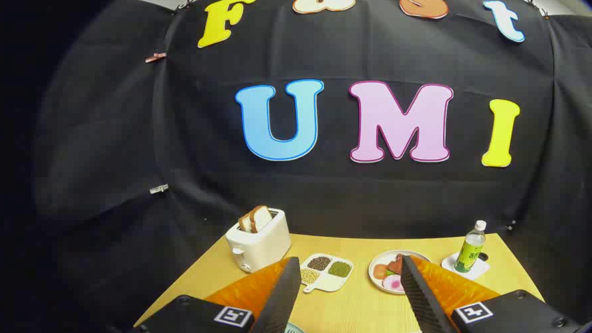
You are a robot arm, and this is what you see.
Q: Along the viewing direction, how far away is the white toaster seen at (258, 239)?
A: about 576 millimeters
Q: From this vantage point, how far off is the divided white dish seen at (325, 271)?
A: about 585 millimeters
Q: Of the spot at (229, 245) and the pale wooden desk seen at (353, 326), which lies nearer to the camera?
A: the pale wooden desk seen at (353, 326)
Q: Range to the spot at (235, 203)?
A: about 828 millimeters
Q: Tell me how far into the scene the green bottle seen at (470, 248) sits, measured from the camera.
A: about 390 millimeters
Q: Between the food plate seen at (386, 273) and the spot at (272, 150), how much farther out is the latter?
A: about 189 millimeters
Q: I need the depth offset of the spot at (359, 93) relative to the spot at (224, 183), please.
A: about -220 millimeters
